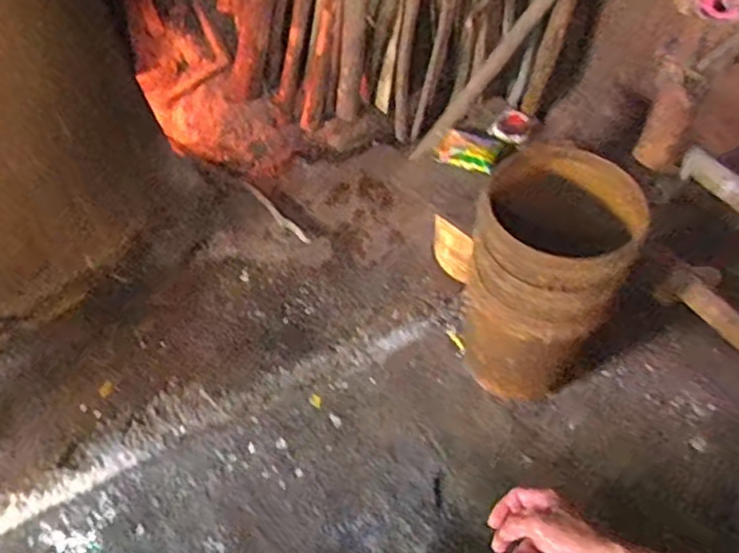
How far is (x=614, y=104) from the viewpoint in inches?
90.73

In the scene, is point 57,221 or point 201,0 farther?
point 201,0

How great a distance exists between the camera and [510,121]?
1.621 meters

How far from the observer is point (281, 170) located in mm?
2152

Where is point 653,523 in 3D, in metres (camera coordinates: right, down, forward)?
(0.656, 0.571, 1.486)

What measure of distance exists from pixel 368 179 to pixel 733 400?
124.3 centimetres

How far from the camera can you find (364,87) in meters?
2.128

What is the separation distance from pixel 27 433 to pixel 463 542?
1.095m

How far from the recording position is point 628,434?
61.41 inches

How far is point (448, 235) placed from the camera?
1.759m

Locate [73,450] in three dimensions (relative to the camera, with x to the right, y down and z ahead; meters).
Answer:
(-0.725, 0.427, 1.580)

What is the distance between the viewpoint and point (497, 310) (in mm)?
1346

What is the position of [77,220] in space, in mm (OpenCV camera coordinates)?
(-798, -154, 1764)

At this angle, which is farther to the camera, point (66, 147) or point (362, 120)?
point (362, 120)

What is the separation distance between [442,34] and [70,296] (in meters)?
1.369

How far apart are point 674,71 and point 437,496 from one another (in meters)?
1.003

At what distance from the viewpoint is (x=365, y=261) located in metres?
1.947

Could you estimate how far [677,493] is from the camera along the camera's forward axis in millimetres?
1481

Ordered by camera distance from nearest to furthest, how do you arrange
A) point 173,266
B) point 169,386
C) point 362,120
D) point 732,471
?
point 732,471
point 169,386
point 173,266
point 362,120

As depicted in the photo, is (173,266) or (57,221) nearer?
(57,221)

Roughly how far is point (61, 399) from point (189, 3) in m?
1.505

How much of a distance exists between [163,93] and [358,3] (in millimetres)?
803

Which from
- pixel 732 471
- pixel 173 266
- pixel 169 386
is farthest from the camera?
pixel 173 266
